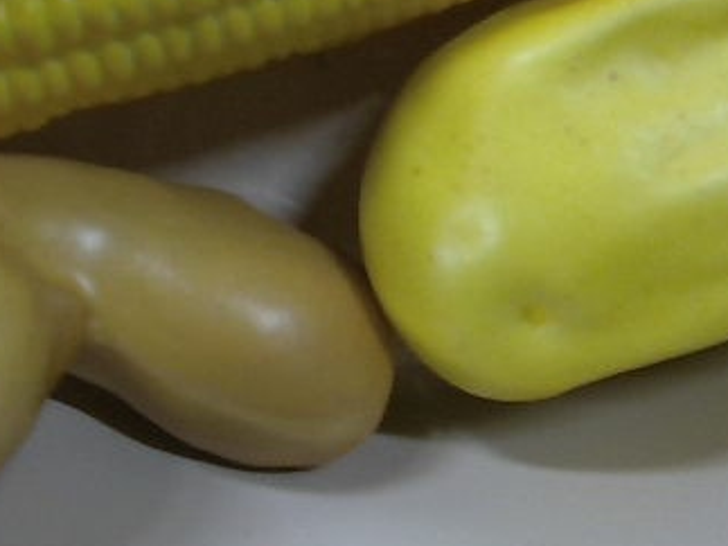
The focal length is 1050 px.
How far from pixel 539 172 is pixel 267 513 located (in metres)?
0.056

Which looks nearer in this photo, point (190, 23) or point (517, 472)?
point (190, 23)

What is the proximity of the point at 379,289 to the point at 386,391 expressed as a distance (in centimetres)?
1.5

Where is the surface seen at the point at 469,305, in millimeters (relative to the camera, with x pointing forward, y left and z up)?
(138, -14, -4)

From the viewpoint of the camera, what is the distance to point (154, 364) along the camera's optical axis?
13.3 cm

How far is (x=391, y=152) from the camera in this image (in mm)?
141

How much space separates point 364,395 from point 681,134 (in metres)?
0.053

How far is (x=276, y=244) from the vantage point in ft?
0.468

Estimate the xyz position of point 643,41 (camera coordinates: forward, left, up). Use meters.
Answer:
(0.132, -0.035, 0.029)

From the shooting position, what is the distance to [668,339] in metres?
0.142

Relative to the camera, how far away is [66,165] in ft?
0.445

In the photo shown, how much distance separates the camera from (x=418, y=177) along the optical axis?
13.8cm

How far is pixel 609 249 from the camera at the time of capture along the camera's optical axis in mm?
133

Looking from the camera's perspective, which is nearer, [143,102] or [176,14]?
[176,14]

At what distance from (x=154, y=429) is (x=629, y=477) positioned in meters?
0.064

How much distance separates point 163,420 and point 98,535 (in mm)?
17

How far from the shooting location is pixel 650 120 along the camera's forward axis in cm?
13.2

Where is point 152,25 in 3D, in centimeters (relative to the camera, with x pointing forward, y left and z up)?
(12.4, 2.6, 3.0)

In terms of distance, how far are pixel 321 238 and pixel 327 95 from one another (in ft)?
0.074

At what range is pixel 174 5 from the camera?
0.403ft
